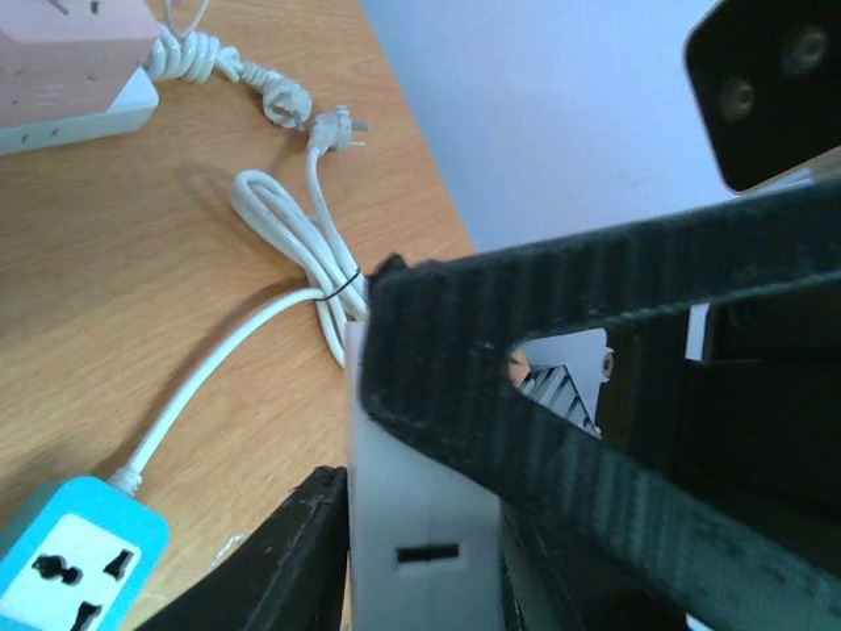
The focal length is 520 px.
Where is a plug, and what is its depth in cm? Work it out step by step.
Location: (334, 128)
Endpoints: (317, 115), (346, 148)
Size in the image = √((346 − 317)² + (148 − 115)²) = 44 px
Real size ≈ 3.0 cm
Distance = focal length × real size / size in the image = 520 × 3.0 / 44 = 35.5 cm
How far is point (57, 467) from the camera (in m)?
0.21
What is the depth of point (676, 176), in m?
0.46
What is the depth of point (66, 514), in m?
0.19
